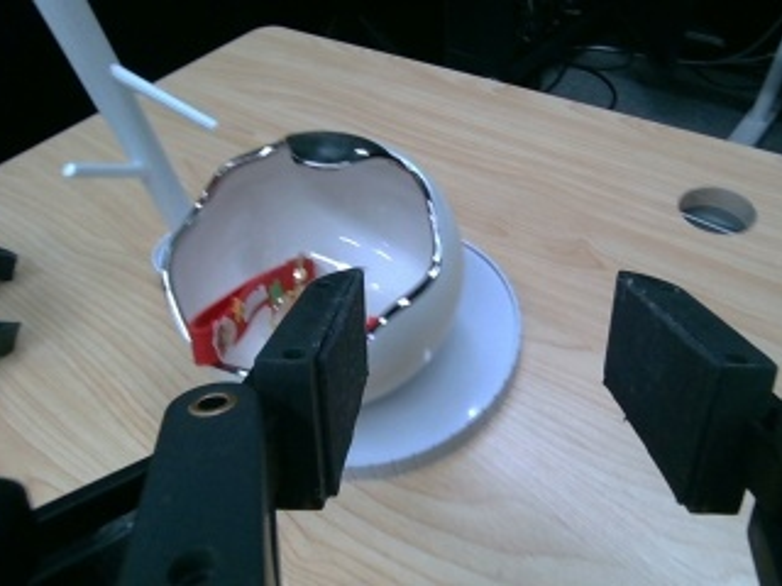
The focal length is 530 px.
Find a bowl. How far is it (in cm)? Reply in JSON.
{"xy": [321, 203], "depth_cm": 28.8}
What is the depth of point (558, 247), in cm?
34.8
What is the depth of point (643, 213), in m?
0.363
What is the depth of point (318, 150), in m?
0.234
